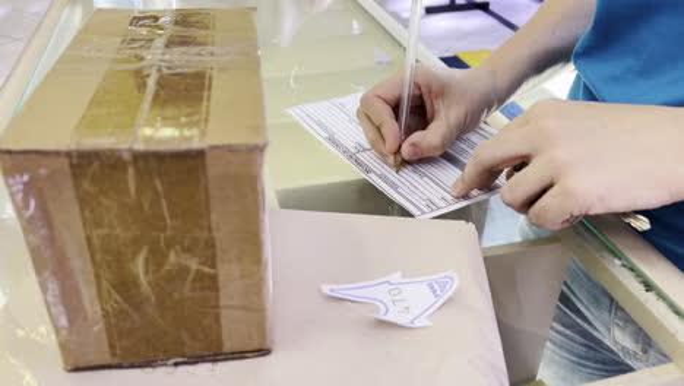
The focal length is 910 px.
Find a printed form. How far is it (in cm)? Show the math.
Location: (411, 177)
Edges: (287, 110), (485, 198)
Size in the image = √((485 - 287)² + (198 - 110)²) = 217 px
True size ≈ 20.0 cm
Distance from the camera = focal length × true size / size in the image = 910 × 20.0 / 217 = 83.9 cm
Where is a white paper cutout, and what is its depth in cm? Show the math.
Location: (401, 296)
Edges: (323, 291), (449, 296)
Size in the image = √((449 - 323)² + (296 - 291)²) = 126 px
True size ≈ 9.0 cm
Distance from the camera = focal length × true size / size in the image = 910 × 9.0 / 126 = 65.0 cm
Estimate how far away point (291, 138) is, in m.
0.89
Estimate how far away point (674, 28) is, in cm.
81.0
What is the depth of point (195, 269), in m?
0.58
